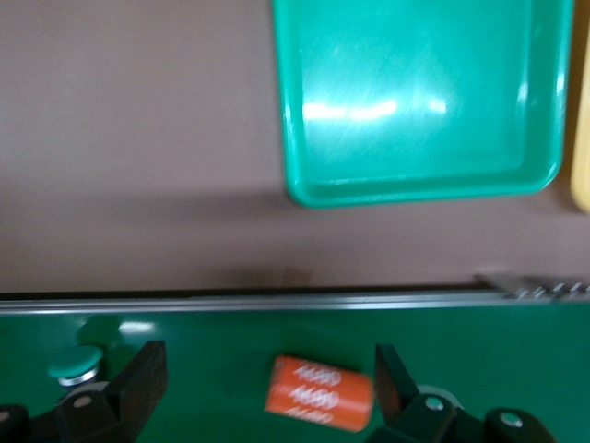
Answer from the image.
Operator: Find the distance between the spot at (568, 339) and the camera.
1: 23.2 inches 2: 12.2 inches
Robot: 2: 12.2 inches
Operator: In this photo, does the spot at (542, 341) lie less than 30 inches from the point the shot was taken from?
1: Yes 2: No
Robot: 1: Yes
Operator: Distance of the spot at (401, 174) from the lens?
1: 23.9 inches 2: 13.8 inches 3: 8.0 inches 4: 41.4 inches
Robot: 2: 13.8 inches
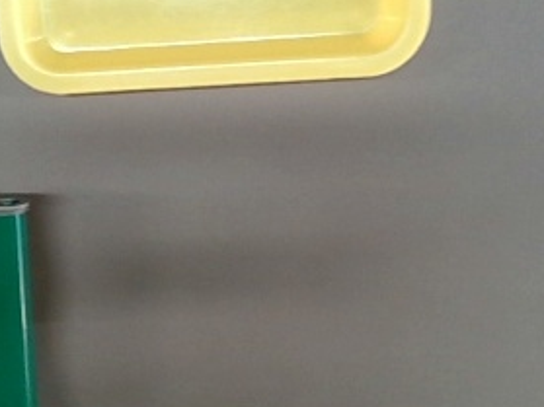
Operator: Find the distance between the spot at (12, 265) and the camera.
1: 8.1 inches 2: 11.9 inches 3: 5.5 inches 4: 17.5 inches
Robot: 4: 17.5 inches
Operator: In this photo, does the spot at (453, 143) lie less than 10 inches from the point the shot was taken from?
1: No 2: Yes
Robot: 1: No
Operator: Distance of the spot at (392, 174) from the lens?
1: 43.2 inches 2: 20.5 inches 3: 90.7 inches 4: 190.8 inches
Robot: 2: 20.5 inches
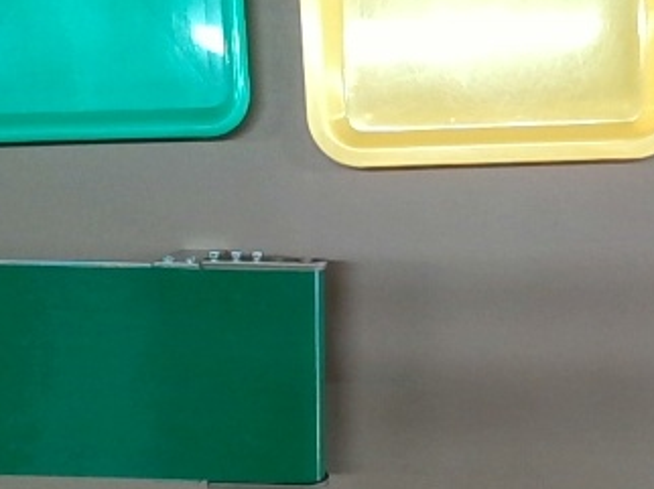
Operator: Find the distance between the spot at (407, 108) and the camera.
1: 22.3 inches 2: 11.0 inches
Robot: 1: 22.3 inches
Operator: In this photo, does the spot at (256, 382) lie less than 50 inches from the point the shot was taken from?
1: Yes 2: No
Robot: 1: Yes
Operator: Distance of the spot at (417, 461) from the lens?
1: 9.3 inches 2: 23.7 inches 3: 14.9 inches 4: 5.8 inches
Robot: 2: 23.7 inches
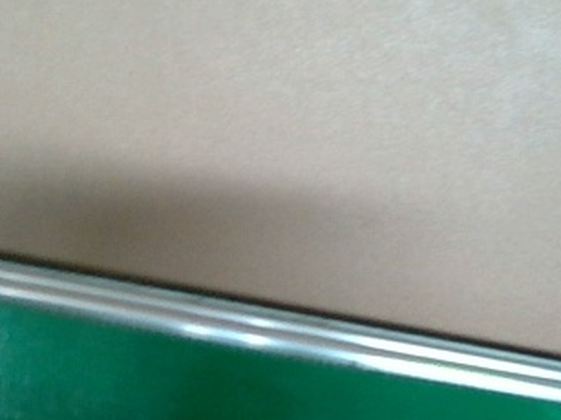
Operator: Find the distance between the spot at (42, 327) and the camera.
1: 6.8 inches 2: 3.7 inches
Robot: 1: 6.8 inches
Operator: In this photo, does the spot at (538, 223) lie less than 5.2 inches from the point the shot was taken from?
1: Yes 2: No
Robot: 2: No
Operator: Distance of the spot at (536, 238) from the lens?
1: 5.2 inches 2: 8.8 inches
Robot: 2: 8.8 inches
